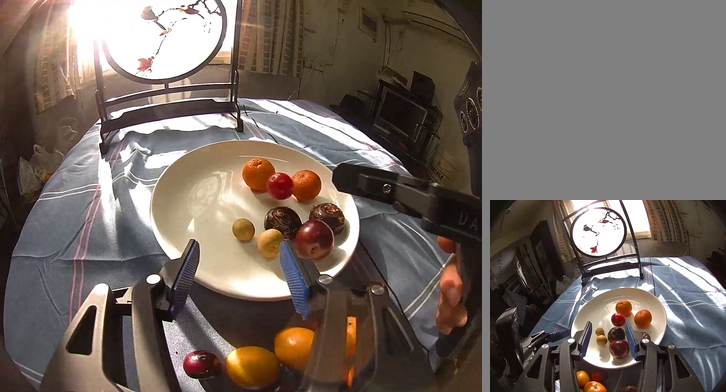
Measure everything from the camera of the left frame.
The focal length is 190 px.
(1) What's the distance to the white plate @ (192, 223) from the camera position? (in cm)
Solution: 20.7 cm.
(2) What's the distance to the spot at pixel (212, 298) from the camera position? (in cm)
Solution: 14.9 cm.
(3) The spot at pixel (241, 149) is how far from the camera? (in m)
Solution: 0.303 m.
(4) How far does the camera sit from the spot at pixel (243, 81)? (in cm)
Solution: 94.2 cm.
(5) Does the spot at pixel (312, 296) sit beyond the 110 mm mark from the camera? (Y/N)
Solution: N.
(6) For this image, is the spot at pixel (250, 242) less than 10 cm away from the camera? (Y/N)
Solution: N.
